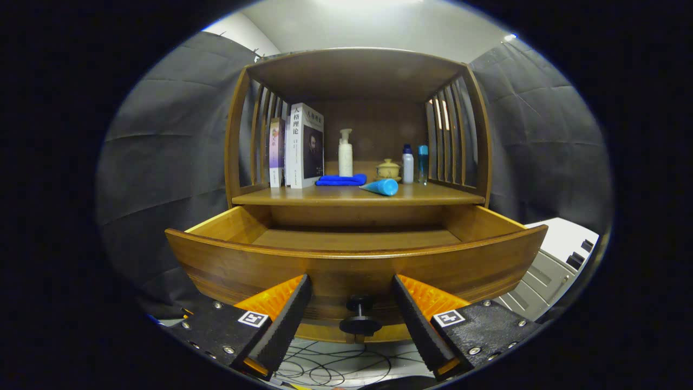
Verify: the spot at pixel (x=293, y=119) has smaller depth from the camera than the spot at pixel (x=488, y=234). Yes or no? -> no
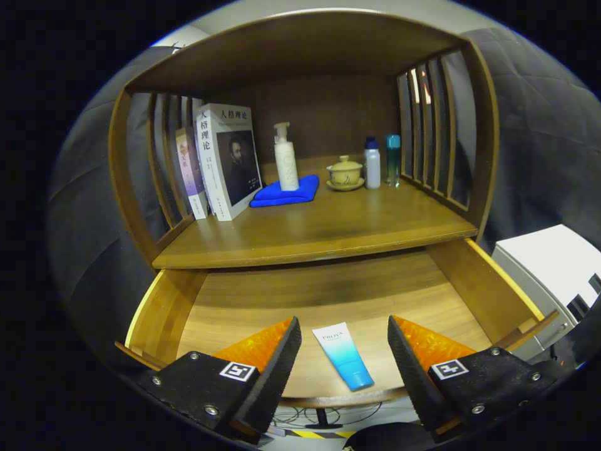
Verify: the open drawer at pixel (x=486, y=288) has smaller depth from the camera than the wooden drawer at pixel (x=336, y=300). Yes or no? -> yes
